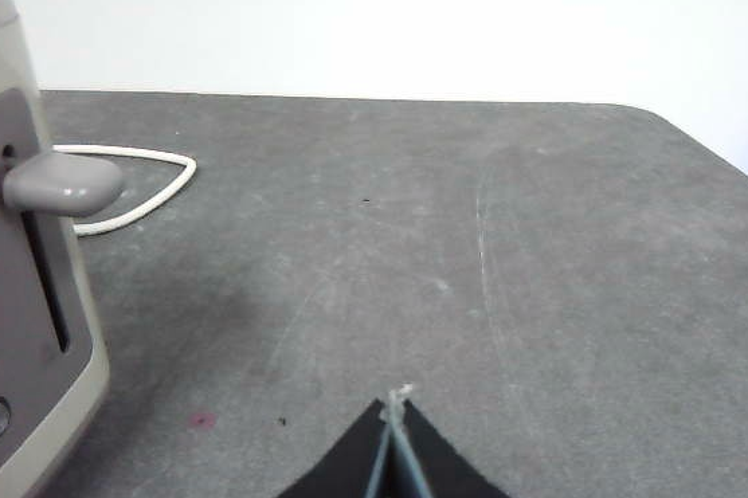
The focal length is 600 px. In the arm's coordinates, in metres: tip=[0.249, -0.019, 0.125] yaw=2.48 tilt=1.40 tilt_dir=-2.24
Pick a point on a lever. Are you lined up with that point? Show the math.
Lever: pixel (61, 184)
Spot straight below the gripper: below the picture
Error right in the picture ≈ -0.105 m
Error up in the picture ≈ 0.077 m
Picture right, in the arm's axes = (cos(yaw), sin(yaw)) = (cos(2.48), sin(2.48)) = (-0.789, 0.614)
Picture up, in the arm's axes = (-sin(yaw), cos(yaw)) = (-0.614, -0.789)
Move = error right × picture right + error up × picture up = -0.105 × (-0.789, 0.614) + 0.077 × (-0.614, -0.789) = (0.036, -0.125) m
Target = tip + move = (0.249, -0.019) + (0.036, -0.125) = (0.285, -0.144) m
Distance to move = √(0.036² + (-0.125)²) = 0.130 m
Lined up (within 0.02 m)? 0.130 ≥ 0.02, so no
